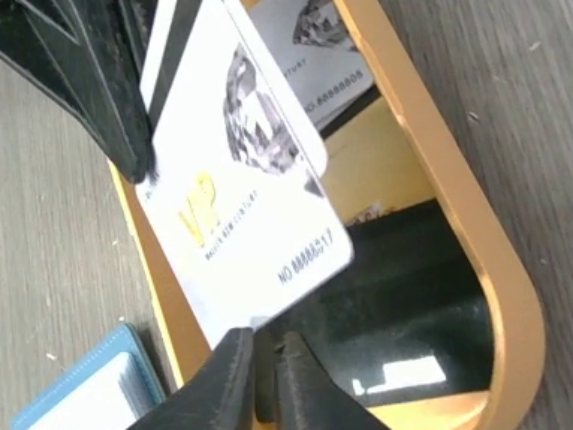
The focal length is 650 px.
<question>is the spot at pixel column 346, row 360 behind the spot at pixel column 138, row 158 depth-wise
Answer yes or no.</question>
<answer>Yes</answer>
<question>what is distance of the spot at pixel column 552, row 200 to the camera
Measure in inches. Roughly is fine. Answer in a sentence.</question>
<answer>From the viewpoint of this photo, the spot at pixel column 552, row 200 is 7 inches away.</answer>
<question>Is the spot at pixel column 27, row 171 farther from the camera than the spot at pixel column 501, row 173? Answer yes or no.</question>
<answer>Yes</answer>
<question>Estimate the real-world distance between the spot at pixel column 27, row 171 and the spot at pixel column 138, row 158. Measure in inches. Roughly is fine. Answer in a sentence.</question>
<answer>The estimated distance from the spot at pixel column 138, row 158 to the spot at pixel column 27, row 171 is 8 inches.</answer>
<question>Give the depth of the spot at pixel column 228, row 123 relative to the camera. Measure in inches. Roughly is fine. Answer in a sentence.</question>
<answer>The estimated depth of the spot at pixel column 228, row 123 from the camera is 5 inches.</answer>
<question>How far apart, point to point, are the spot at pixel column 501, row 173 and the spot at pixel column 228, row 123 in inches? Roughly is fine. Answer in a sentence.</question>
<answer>In the real scene, the spot at pixel column 501, row 173 and the spot at pixel column 228, row 123 are separated by 4 inches, point to point.</answer>
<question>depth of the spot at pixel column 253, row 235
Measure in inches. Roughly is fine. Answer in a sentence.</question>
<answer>The depth of the spot at pixel column 253, row 235 is 5 inches.</answer>
